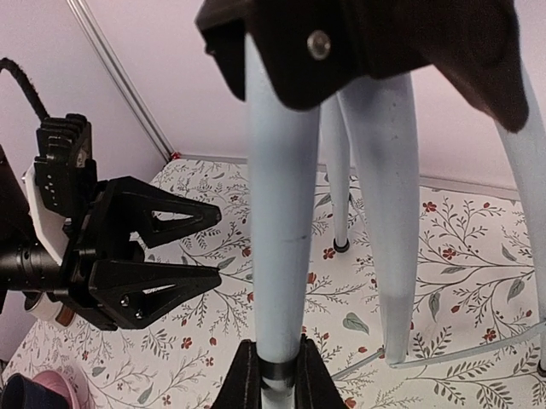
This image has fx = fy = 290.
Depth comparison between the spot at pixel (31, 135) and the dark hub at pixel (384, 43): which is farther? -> The spot at pixel (31, 135)
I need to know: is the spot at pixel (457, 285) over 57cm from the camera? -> No
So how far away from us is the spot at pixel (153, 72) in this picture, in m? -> 0.551m
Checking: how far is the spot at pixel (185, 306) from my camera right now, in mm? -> 369mm
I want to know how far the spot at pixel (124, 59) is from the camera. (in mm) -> 561mm
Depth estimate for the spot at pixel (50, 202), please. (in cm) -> 11.9cm
